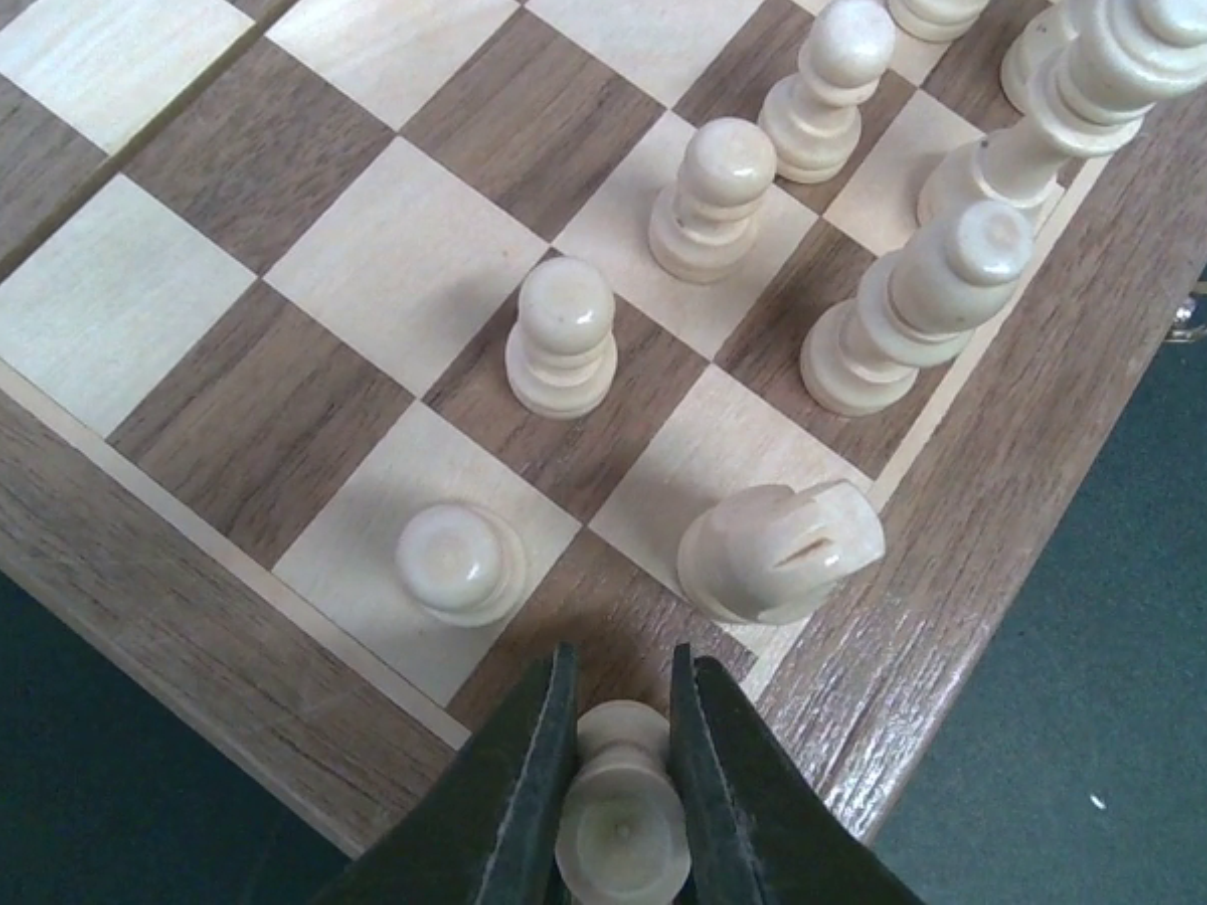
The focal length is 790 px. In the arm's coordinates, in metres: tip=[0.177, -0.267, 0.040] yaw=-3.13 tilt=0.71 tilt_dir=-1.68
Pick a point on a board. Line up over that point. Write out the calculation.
Board: at (252, 306)
Where the gripper would land: (626, 699)
Gap right in the picture ≈ -0.053 m
Gap up in the picture ≈ 0.054 m
Picture right, in the arm's axes = (cos(yaw), sin(yaw)) = (cos(-3.13), sin(-3.13)) = (-1.000, -0.012)
Picture up, in the arm's axes = (-sin(yaw), cos(yaw)) = (0.012, -1.000)
Move = gap right * picture right + gap up * picture up = -0.053 * (-1.000, -0.012) + 0.054 * (0.012, -1.000) = (0.054, -0.053) m
Goal = tip + move = (0.177, -0.267) + (0.054, -0.053) = (0.231, -0.320) m
Length of the move = sqrt(0.054^2 + (-0.053)^2) = 0.076 m
Already lined up (within 0.02 m)? 0.076 >= 0.02, so no
